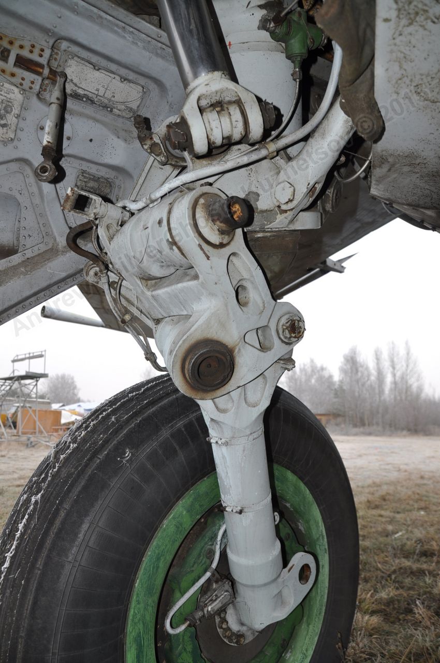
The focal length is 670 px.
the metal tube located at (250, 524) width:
0.1 m.
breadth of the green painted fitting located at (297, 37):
0.1 m.
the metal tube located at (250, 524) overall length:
0.4 m.
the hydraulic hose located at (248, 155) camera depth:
1.4 m.
